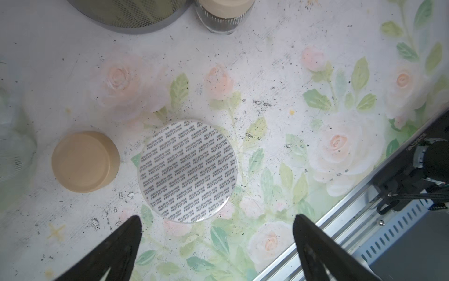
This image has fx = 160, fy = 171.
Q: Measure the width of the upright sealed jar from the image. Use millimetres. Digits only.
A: 83
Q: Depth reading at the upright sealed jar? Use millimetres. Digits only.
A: 133
